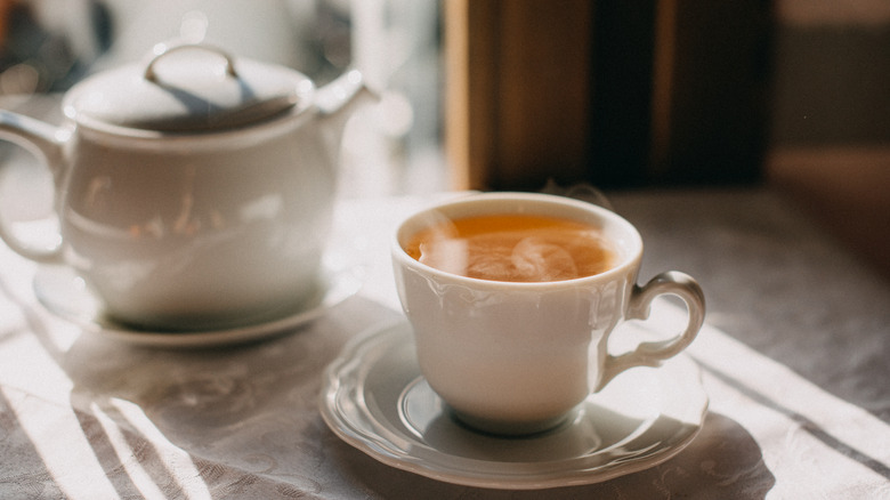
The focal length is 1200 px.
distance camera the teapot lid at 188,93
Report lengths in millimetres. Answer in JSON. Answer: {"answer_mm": 497}
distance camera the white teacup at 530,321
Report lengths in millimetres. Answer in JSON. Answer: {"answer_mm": 420}
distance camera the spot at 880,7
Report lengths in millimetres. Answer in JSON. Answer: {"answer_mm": 566}
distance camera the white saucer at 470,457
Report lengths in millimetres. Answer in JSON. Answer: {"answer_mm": 432}
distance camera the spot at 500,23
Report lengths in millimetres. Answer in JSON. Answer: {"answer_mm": 646}
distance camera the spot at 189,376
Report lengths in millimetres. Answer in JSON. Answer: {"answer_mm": 496}
